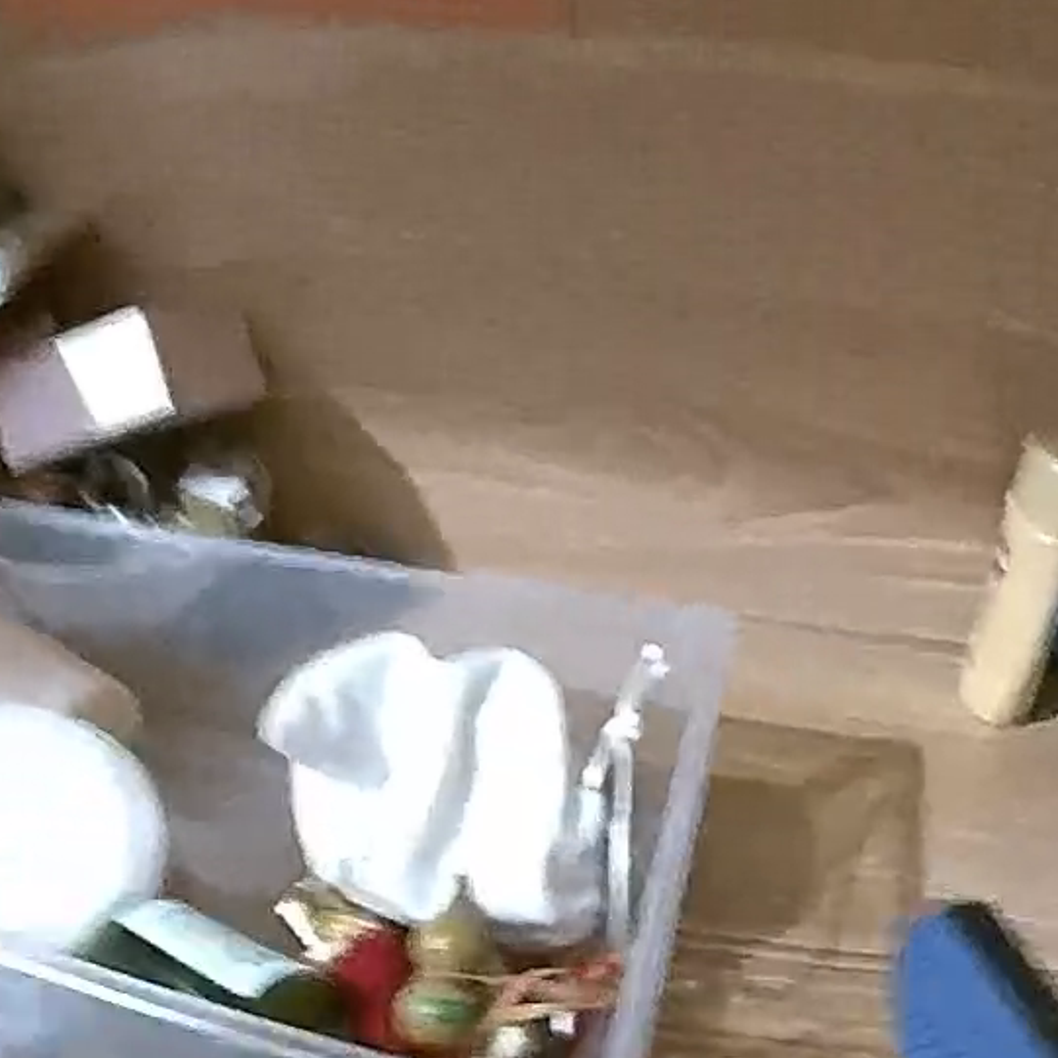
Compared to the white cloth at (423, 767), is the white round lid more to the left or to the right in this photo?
left
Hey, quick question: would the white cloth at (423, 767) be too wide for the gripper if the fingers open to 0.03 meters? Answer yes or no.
yes
